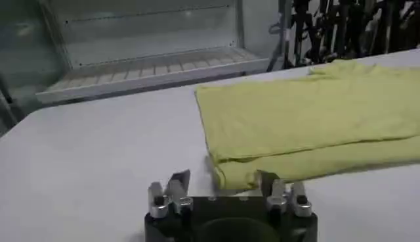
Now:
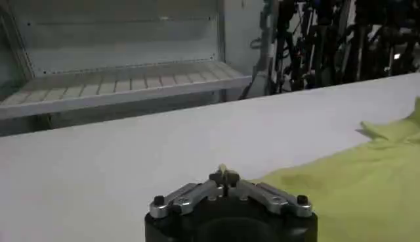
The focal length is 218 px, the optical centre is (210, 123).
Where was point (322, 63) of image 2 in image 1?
[346, 45]
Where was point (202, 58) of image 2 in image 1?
[221, 45]
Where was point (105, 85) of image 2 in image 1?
[132, 72]
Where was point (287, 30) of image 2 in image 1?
[307, 12]
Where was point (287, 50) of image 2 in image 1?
[306, 31]
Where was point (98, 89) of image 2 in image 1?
[126, 75]
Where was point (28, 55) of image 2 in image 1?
[67, 49]
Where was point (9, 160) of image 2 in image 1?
[60, 120]
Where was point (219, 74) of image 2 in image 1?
[237, 58]
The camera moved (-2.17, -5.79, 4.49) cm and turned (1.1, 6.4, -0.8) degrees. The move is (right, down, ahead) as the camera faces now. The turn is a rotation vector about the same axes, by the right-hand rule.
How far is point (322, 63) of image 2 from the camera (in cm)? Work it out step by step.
Match in image 1: (346, 45)
Lens distortion: small
Without the rotation = (346, 45) rotated by (-1.1, -6.4, 0.8) degrees = (314, 56)
Parallax in x = 314 - 322 = -8 px, too small to triangulate
Depth by eye: about 132.8 cm
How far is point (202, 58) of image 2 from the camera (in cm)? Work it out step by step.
Match in image 1: (221, 45)
Lens distortion: small
Without the rotation = (221, 45) rotated by (-1.1, -6.4, 0.8) degrees = (198, 50)
Parallax in y = 50 - 58 = -8 px, too small to triangulate
Depth by eye: about 118.0 cm
